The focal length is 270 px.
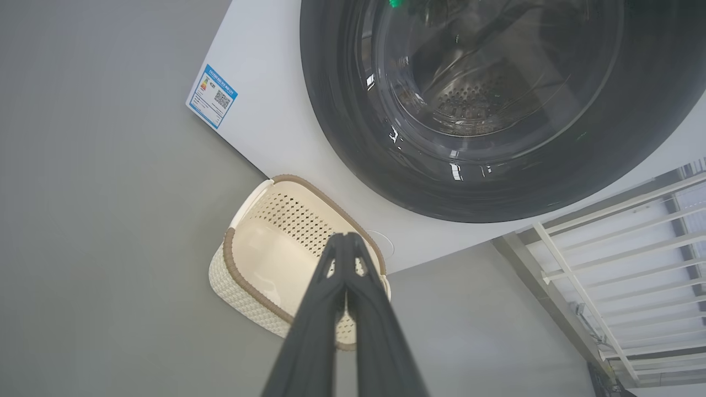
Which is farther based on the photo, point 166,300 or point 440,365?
point 440,365

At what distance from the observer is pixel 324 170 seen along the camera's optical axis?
0.51 metres

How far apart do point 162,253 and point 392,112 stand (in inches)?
15.96

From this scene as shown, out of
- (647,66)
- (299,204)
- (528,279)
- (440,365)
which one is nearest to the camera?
(647,66)

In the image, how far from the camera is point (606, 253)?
4.509 ft

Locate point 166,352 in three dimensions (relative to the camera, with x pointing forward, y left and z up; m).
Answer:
(0.343, 0.243, -0.207)

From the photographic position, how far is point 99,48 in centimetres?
45.8

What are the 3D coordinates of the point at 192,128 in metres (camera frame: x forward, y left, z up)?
(0.522, 0.315, 0.130)

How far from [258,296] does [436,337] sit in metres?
0.59

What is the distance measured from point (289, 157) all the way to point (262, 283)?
0.23 m

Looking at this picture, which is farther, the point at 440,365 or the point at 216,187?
the point at 440,365

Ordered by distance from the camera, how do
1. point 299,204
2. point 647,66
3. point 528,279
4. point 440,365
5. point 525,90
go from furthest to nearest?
point 528,279
point 440,365
point 299,204
point 525,90
point 647,66

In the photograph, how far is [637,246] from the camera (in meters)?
1.29

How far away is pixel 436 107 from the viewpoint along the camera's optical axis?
1.355ft

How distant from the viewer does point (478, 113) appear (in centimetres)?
40.3

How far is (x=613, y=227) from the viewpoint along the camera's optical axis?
130.3 centimetres

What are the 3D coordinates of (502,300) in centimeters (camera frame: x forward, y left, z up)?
(118.0, -66.3, -47.1)

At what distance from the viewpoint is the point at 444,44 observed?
360mm

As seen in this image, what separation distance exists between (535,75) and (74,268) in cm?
64.0

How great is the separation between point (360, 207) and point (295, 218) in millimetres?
129

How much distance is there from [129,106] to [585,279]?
2099 millimetres

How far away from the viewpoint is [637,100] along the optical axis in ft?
0.96

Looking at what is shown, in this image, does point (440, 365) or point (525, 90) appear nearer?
point (525, 90)
